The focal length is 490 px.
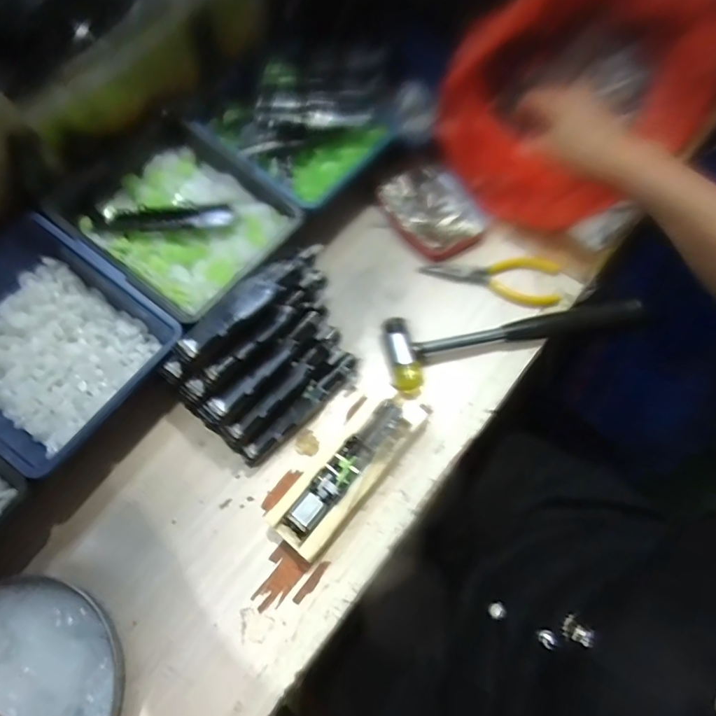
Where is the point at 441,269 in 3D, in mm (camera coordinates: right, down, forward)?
(80, -84, 461)

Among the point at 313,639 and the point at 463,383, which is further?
the point at 463,383

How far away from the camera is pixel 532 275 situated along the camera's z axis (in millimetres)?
461

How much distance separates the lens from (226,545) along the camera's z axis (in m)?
0.37

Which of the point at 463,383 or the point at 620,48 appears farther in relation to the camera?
the point at 620,48

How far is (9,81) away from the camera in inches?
13.85

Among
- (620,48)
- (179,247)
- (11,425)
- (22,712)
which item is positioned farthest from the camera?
(620,48)

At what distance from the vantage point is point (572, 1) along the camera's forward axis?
488 mm

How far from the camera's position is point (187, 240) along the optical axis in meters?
0.44

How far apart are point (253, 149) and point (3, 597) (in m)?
0.41

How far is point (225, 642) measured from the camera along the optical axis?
340 mm

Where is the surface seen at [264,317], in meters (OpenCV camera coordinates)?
(-0.068, -0.030, 0.354)

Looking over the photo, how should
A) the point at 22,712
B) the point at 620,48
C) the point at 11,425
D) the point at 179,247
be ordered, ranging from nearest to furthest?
the point at 22,712, the point at 11,425, the point at 179,247, the point at 620,48

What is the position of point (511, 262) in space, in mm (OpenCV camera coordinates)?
(148, -93, 468)

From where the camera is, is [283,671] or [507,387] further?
[507,387]

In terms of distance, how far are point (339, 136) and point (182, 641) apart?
1.467ft

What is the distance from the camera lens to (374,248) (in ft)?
1.58

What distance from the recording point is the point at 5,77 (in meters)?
0.35

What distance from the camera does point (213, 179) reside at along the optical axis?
44.7 centimetres

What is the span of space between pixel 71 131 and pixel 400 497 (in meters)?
0.40

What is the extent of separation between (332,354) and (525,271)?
0.21 metres

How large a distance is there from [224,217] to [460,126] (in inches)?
9.52

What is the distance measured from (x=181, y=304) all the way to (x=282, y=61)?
0.26 meters
